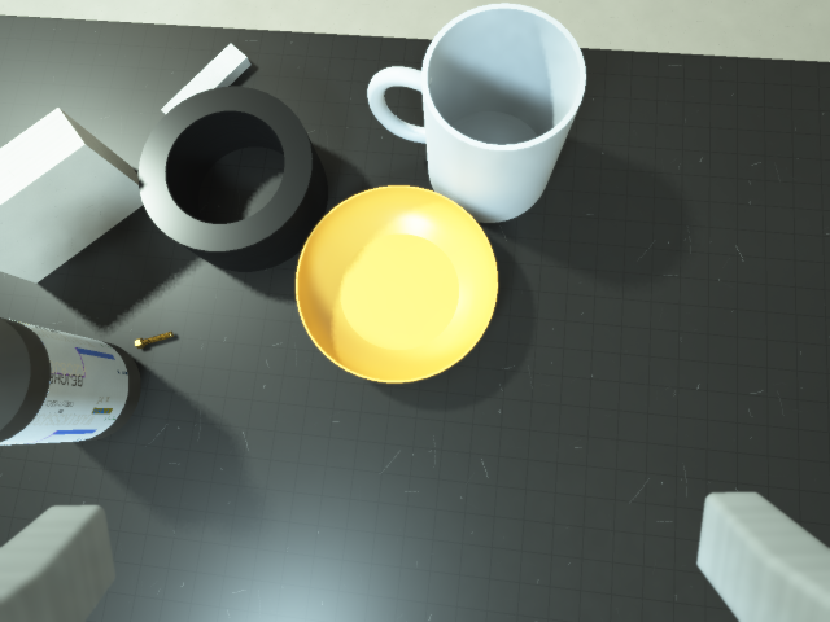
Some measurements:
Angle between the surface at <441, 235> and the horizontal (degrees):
29
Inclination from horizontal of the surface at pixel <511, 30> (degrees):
90
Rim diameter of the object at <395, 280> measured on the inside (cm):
12
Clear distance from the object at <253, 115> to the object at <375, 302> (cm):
1
